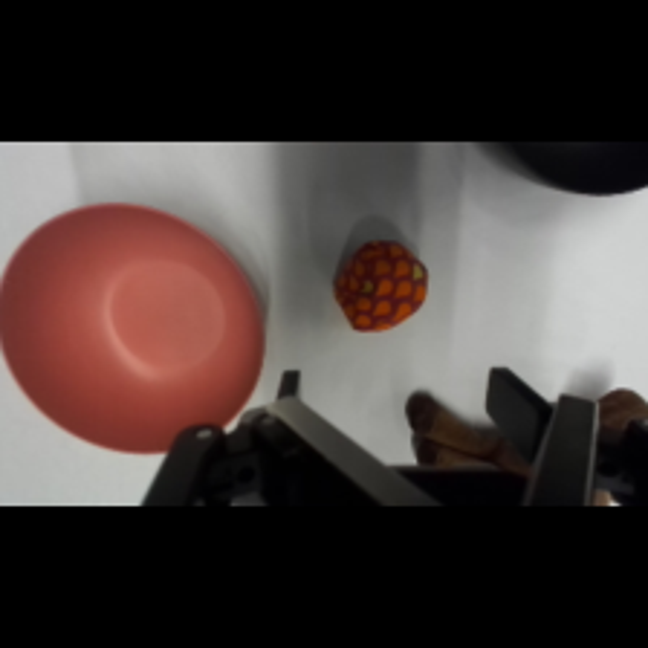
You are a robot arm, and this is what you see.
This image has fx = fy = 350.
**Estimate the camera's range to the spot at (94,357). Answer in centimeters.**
Estimated at 28.1 cm.

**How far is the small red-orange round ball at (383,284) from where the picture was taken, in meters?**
Depth: 0.243 m.

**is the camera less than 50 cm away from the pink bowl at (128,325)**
yes

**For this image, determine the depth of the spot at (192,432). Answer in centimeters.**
Estimated at 10.1 cm.

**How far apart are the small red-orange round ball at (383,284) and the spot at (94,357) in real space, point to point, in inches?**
roughly 9.3 in

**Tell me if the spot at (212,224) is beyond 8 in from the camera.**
yes

